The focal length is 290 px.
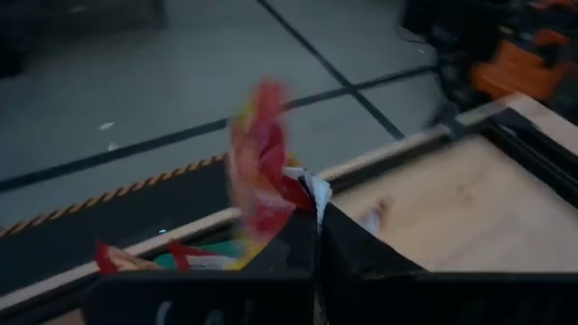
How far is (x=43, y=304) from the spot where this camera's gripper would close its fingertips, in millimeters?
289

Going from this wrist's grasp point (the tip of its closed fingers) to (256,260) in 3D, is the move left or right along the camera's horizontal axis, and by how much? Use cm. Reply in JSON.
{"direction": "left", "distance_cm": 1.7}

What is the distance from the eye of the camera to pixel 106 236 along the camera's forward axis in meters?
1.10

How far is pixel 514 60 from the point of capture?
177.0cm

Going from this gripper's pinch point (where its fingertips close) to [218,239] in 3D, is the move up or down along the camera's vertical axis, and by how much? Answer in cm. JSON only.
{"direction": "down", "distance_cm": 6.1}

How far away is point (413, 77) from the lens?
217.2 cm

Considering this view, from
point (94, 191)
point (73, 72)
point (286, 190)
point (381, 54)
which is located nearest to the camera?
point (286, 190)

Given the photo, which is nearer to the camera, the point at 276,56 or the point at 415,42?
the point at 276,56

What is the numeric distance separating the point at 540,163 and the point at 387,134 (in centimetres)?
130.0

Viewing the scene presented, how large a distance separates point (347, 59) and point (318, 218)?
94.00 inches

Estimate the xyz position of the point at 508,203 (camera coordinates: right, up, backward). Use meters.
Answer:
(0.295, -0.052, -0.393)

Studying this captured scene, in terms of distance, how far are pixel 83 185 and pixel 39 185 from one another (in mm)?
180

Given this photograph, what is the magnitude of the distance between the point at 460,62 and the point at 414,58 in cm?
37.1

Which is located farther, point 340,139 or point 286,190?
point 340,139

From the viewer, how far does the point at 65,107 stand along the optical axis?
156.8 centimetres

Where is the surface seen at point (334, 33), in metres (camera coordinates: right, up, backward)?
(0.377, 1.138, -2.523)

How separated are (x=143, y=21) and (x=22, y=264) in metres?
1.91

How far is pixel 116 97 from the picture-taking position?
5.444 feet

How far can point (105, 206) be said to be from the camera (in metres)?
1.19

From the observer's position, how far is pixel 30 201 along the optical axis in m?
1.21

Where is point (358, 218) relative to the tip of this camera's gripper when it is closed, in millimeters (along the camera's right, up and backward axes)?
(73, -46, -246)

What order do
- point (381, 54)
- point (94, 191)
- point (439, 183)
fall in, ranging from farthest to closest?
point (381, 54)
point (94, 191)
point (439, 183)

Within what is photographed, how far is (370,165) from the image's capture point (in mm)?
401

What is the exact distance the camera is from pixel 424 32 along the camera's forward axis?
2570 millimetres

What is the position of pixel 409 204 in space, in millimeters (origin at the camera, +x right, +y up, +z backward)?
(153, -51, -377)

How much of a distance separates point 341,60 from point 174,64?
1.22 m

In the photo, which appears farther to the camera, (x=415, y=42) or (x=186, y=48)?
(x=415, y=42)
